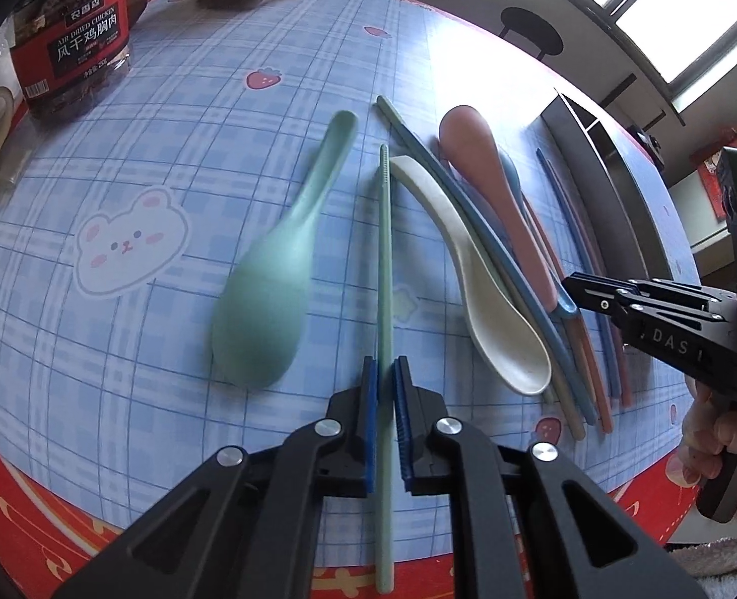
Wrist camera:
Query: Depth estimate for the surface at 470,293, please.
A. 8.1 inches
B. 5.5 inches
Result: B
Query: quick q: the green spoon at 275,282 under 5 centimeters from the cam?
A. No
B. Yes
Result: A
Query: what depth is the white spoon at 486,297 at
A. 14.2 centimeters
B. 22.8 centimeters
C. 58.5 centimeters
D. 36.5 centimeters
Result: A
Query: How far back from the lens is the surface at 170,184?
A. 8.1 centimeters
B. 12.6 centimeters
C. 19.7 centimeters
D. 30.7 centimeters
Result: B
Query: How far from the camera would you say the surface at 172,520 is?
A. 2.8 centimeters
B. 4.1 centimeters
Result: B
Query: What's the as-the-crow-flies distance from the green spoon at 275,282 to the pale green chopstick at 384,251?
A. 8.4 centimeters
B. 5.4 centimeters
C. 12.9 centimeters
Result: B
